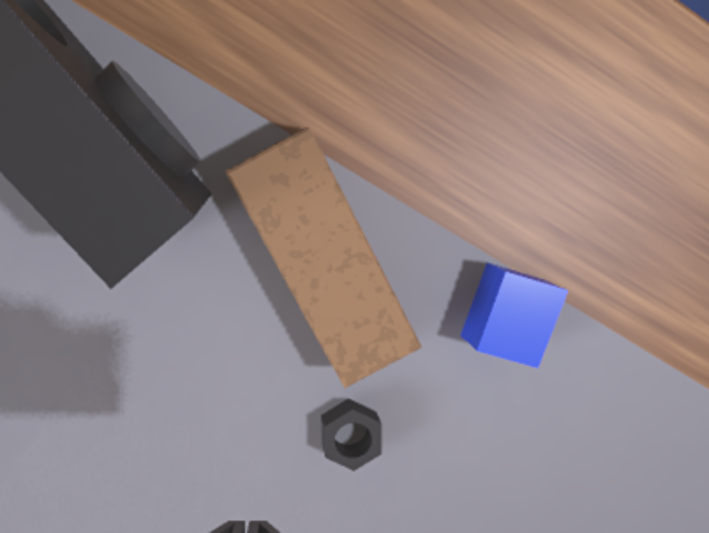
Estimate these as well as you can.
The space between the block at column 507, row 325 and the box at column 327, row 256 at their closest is 0.7 inches.
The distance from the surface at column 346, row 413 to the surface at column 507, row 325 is 2.3 inches.
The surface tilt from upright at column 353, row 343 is 90°.
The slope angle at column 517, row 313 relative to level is 0°.
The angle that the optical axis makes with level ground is 76°.
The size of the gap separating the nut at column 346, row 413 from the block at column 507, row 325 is 1.5 inches.
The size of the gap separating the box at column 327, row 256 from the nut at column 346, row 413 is 0.5 inches.
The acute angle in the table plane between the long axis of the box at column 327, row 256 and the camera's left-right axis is 63°.
